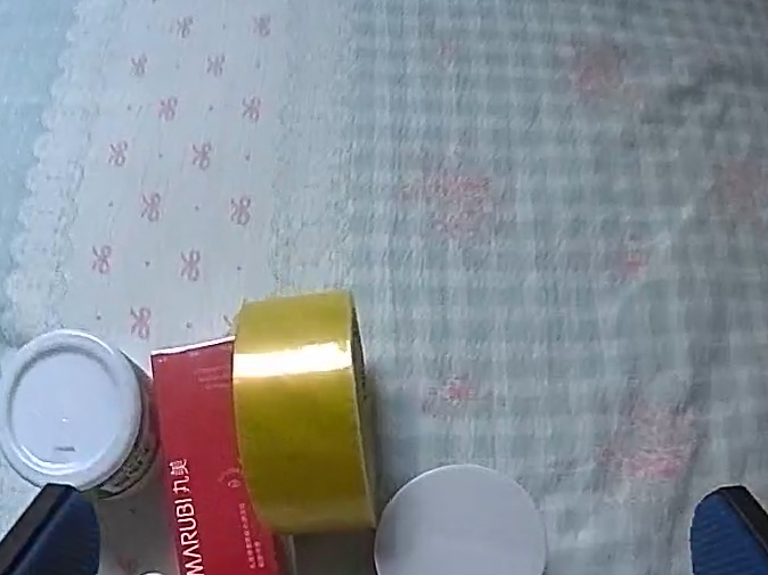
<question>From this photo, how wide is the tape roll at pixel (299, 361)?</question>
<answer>~43 mm.</answer>
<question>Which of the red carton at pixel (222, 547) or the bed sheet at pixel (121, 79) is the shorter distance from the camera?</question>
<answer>The red carton.</answer>
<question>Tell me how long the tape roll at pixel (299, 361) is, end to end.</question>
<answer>~83 mm.</answer>
